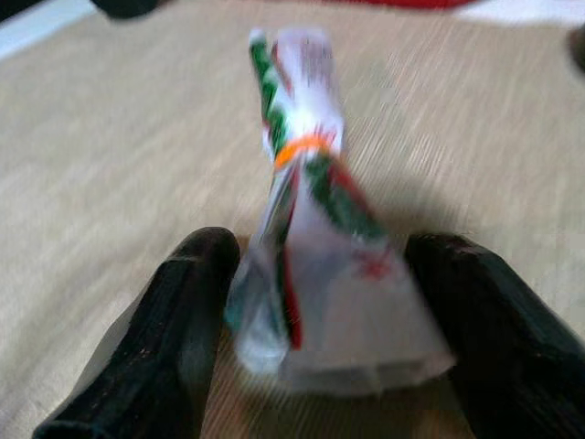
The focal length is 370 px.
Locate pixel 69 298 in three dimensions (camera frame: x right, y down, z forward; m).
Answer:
(-0.069, 0.026, 0.114)

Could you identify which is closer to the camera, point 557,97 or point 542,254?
point 542,254

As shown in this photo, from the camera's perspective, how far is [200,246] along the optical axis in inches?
3.27

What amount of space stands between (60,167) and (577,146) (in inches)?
8.08

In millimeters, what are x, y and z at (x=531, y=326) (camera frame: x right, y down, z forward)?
(40, 18, 61)

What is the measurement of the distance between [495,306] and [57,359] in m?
0.11

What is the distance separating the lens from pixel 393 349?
0.07m

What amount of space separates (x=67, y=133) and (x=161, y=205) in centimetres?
8.2

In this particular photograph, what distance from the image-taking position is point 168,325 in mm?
62

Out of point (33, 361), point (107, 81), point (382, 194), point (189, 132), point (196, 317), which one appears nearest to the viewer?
point (196, 317)

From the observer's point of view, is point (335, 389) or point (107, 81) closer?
point (335, 389)

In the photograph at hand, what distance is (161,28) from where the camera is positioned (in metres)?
0.24

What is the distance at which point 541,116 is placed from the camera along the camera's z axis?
143 millimetres

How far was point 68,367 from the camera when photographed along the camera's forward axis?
99 millimetres

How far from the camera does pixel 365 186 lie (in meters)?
0.13

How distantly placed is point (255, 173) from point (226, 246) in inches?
2.20

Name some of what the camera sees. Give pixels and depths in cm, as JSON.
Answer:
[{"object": "white plastic packet", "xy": [315, 228], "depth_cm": 9.0}]

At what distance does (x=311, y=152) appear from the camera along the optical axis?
0.12 m
